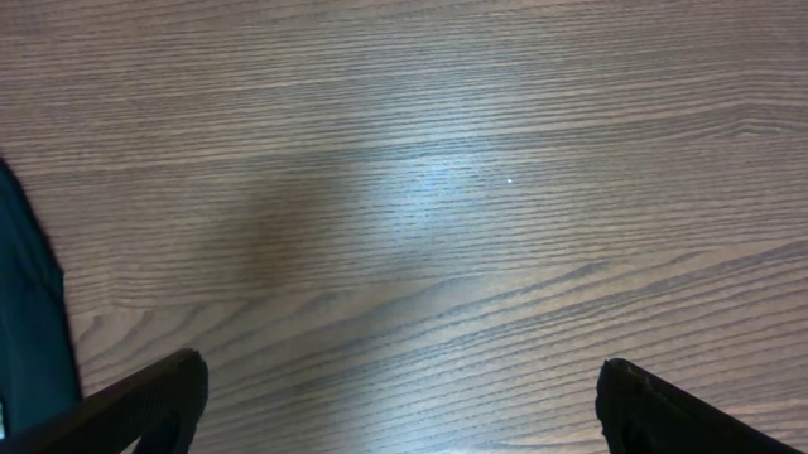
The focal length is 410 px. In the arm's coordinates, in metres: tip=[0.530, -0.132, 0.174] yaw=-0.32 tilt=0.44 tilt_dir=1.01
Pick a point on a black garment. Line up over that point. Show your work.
Black garment: pixel (41, 391)
Spot straight below the gripper: (374, 269)
Offset right in the picture ~ -0.204 m
Offset up in the picture ~ -0.076 m
Picture right, in the arm's axes = (cos(yaw), sin(yaw)) = (cos(-0.32), sin(-0.32)) = (0.949, -0.315)
Picture up, in the arm's axes = (-sin(yaw), cos(yaw)) = (0.315, 0.949)
Move = offset right * picture right + offset up * picture up = -0.204 * (0.949, -0.315) + (-0.076) * (0.315, 0.949) = (-0.218, -0.008) m
Target = tip + move = (0.530, -0.132) + (-0.218, -0.008) = (0.312, -0.140) m
Length of the move = sqrt((-0.218)**2 + (-0.008)**2) = 0.218 m
Lined up before the move (within 0.02 m)? 0.218 >= 0.02, so no
